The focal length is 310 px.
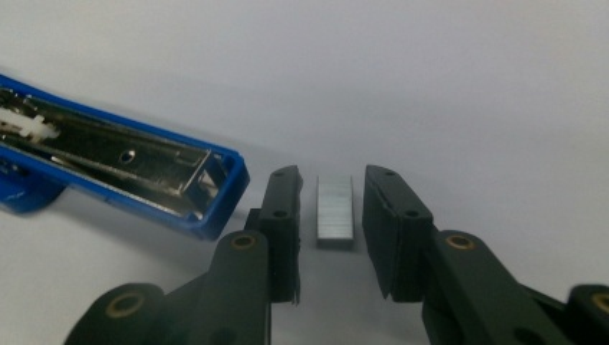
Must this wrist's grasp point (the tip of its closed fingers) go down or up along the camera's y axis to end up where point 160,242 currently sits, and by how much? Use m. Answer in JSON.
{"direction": "down", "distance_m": 0.019}

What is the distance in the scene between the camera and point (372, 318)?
0.096 m

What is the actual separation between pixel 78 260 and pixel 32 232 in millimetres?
25

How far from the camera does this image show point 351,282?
0.101 m

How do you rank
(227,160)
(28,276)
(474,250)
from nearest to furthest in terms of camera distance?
(474,250), (227,160), (28,276)

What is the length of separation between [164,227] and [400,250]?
8.6 centimetres

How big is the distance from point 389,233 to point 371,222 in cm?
1.2

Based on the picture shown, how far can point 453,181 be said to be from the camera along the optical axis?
0.388ft

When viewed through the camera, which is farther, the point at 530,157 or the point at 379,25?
the point at 379,25

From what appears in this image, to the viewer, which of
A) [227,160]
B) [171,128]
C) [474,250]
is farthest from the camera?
[171,128]

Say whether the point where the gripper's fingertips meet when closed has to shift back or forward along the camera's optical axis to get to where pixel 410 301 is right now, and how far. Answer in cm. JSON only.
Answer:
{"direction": "back", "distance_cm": 3.8}

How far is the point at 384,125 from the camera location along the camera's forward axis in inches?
5.29

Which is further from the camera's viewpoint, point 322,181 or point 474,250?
point 322,181

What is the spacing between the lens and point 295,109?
14.2cm

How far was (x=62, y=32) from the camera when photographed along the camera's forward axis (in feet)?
0.604

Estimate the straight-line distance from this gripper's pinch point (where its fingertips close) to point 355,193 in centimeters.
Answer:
1.0

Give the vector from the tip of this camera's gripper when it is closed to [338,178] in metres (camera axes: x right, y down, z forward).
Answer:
(0.004, -0.004, 0.008)

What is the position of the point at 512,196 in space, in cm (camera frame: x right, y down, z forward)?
(7.6, 0.9, 11.4)

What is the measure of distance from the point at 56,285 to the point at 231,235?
80 mm

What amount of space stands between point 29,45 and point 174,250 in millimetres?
166

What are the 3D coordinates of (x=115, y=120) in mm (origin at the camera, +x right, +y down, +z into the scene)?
(-60, -17, 99)

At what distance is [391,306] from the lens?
9.7 cm

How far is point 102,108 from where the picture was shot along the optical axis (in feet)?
0.491

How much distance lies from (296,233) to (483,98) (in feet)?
0.373

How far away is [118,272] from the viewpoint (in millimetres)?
107

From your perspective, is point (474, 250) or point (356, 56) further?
point (356, 56)

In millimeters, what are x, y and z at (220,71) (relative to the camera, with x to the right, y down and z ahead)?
(-43, -51, 159)
